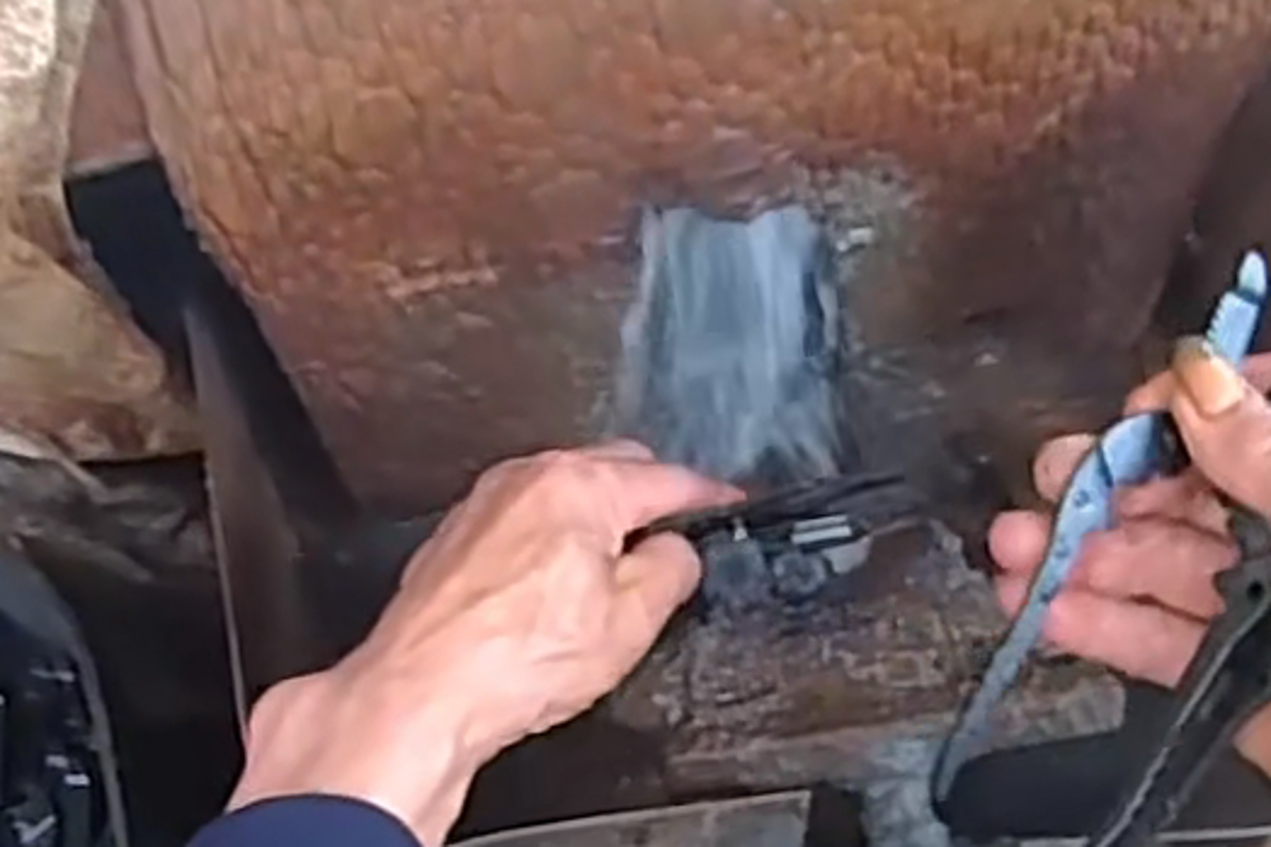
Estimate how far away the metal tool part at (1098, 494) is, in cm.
38.2
